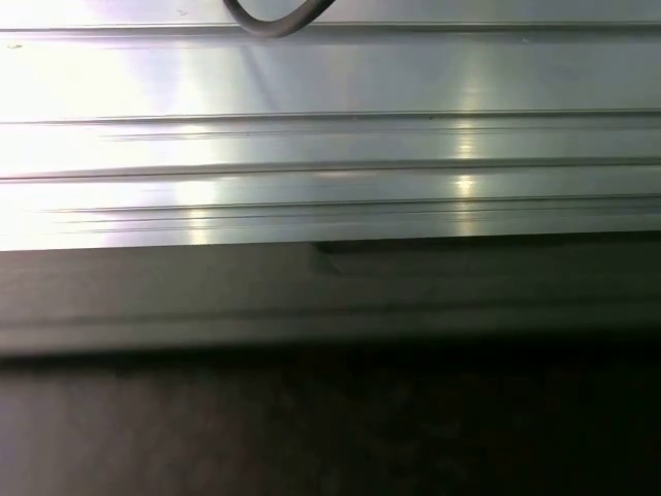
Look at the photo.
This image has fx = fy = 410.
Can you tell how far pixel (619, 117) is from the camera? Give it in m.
0.21 metres
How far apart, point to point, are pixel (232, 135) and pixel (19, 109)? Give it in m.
0.10 metres
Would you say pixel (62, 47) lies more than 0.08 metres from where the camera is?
yes
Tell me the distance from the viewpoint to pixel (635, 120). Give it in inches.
8 inches
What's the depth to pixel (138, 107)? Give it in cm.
20 centimetres
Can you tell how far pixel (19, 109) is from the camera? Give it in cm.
20 centimetres
